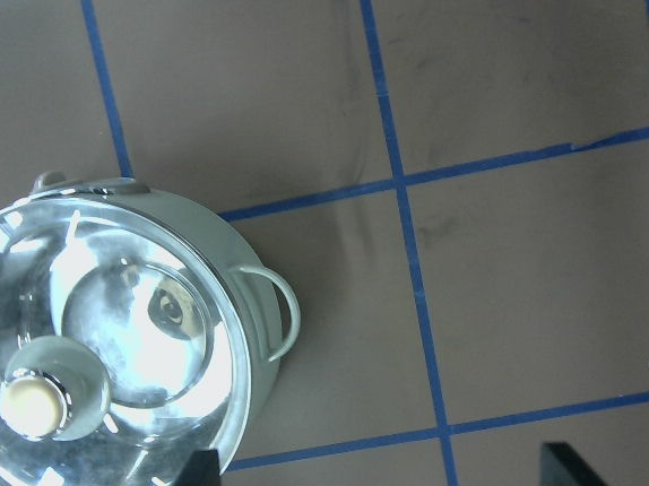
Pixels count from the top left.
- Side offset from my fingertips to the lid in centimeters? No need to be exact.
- 20 centimeters to the left, approximately.
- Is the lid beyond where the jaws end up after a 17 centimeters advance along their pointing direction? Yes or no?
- yes
